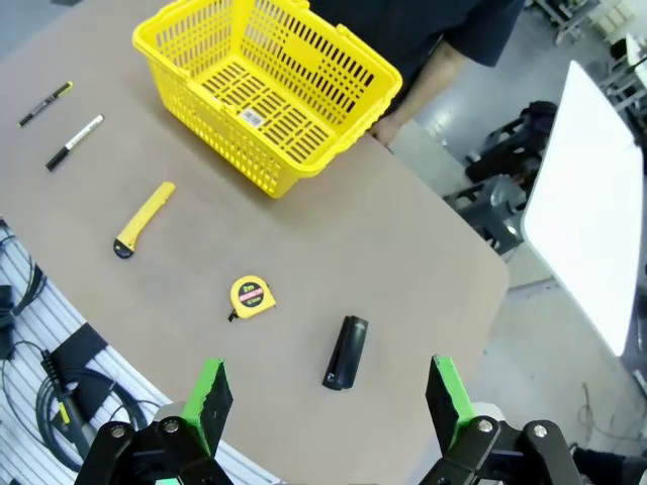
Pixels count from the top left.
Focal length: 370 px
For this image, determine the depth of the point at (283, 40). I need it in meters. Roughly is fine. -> about 0.57 m
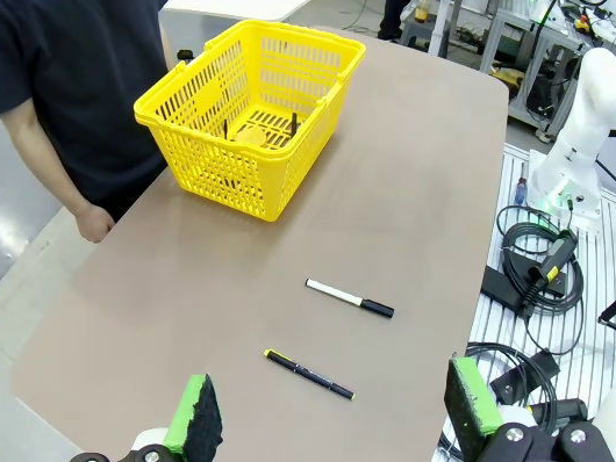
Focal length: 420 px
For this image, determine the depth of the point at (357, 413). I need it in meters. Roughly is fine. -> about 0.51 m
